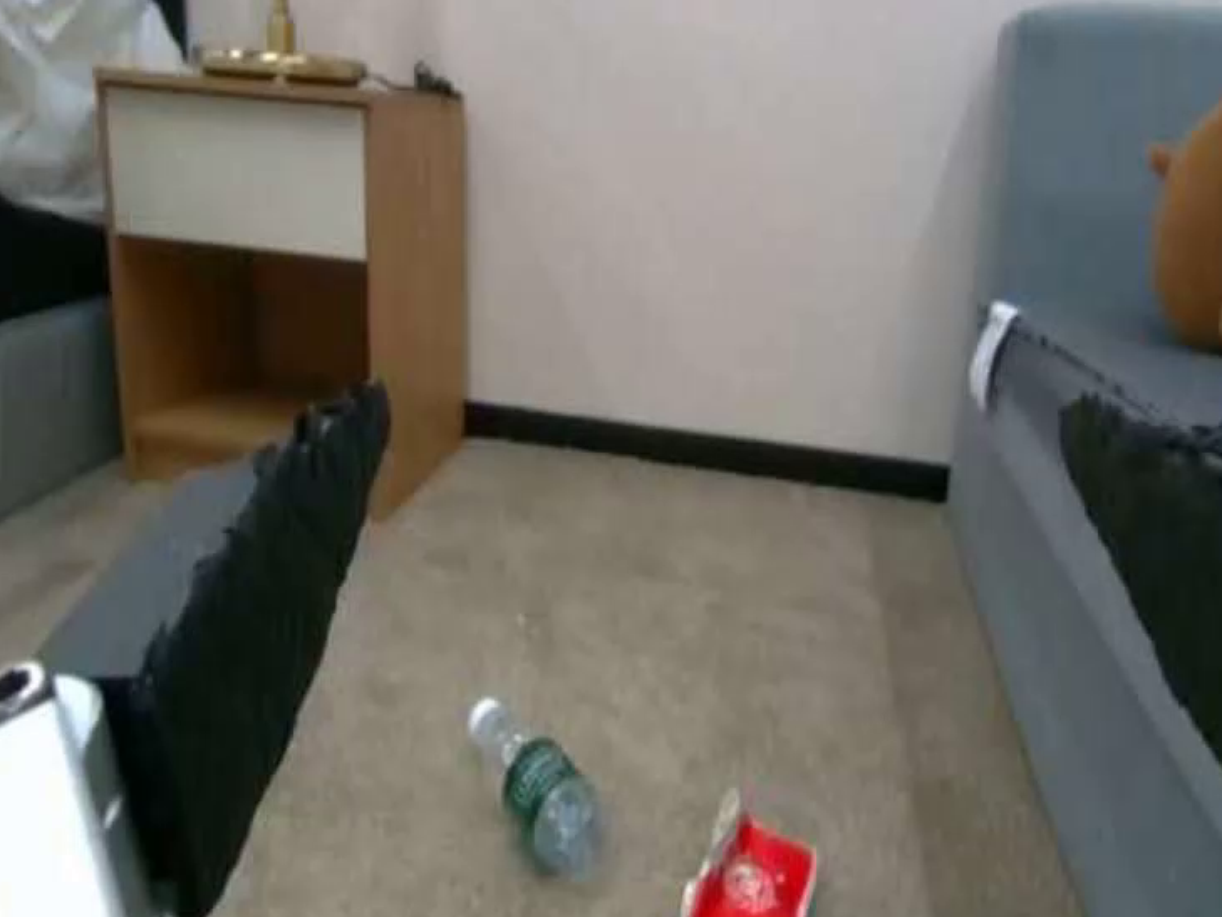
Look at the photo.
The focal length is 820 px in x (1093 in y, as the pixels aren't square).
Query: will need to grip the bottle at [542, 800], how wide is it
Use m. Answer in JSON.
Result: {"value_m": 0.065}
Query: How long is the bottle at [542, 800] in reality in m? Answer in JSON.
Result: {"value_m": 0.153}
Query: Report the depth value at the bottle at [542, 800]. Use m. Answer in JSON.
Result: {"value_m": 0.643}
